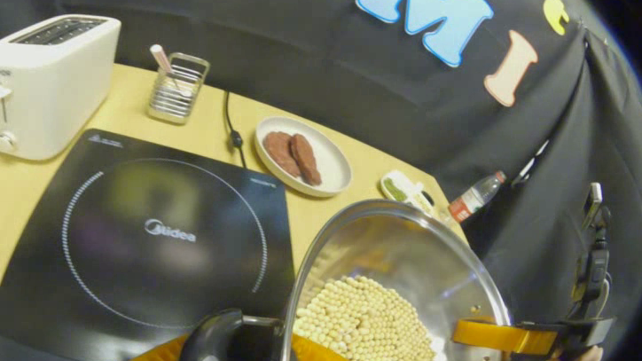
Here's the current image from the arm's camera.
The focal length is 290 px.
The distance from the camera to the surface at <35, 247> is 141 millimetres.
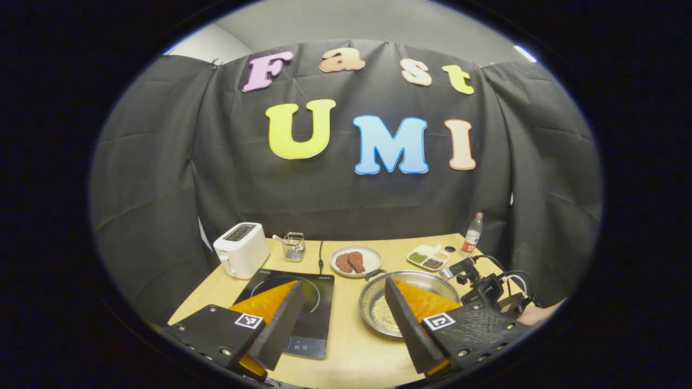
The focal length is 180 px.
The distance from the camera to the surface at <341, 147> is 796 millimetres.
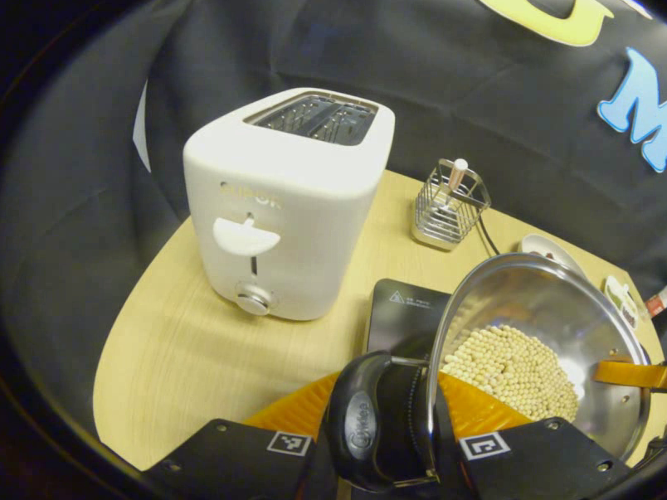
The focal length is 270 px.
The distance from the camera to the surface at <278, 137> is 144 millimetres.
